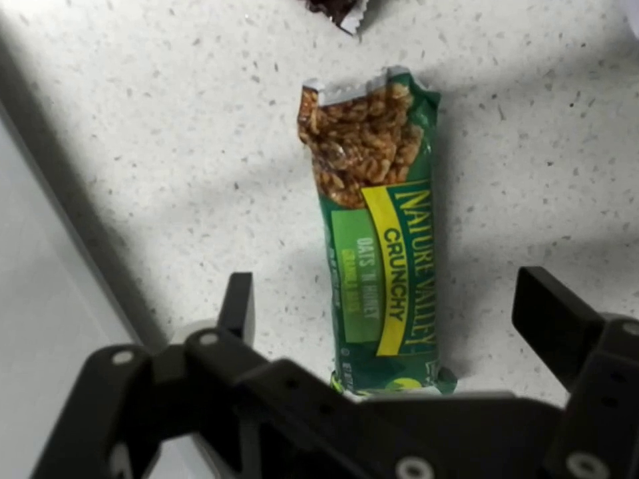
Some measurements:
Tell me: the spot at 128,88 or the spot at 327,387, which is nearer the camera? spot at 327,387
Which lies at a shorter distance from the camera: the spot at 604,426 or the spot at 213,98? spot at 604,426
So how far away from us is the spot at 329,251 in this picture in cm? 17.3
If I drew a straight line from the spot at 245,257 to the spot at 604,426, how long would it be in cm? 14.1
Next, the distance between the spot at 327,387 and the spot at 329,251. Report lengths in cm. 8.7
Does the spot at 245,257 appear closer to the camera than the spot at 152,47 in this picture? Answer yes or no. no
